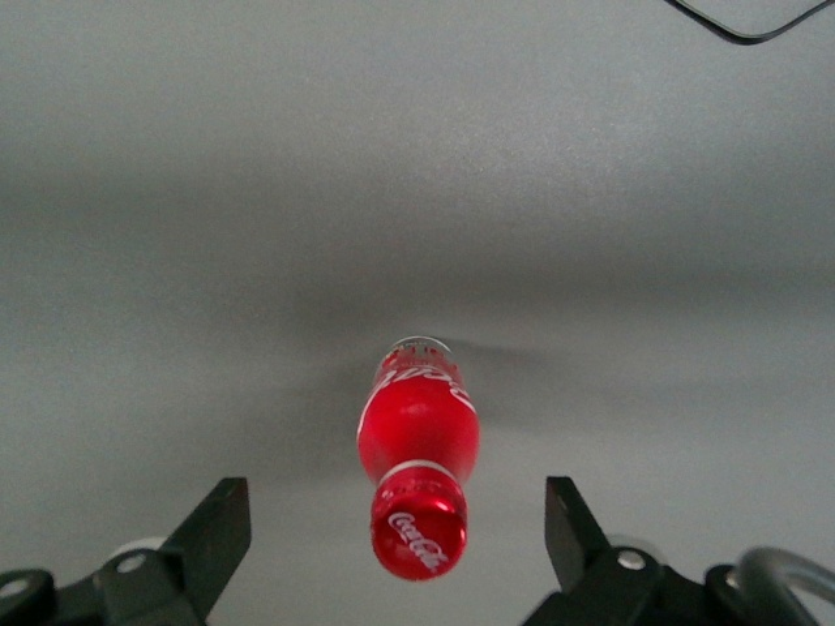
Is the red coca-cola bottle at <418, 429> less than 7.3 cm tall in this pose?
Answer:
no
